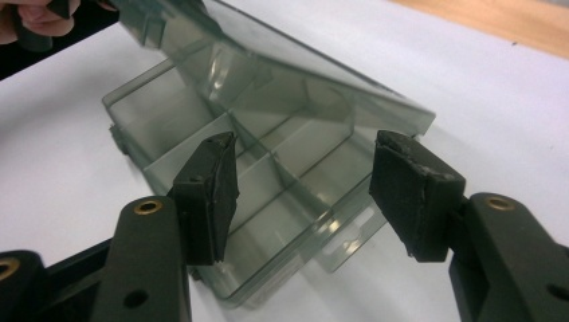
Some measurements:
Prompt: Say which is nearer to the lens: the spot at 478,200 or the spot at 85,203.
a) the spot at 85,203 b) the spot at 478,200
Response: b)

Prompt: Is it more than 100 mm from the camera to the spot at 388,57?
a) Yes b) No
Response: a)

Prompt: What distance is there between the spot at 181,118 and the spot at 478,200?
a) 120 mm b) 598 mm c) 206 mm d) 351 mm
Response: c)

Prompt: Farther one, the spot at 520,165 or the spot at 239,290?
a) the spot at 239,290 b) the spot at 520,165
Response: b)

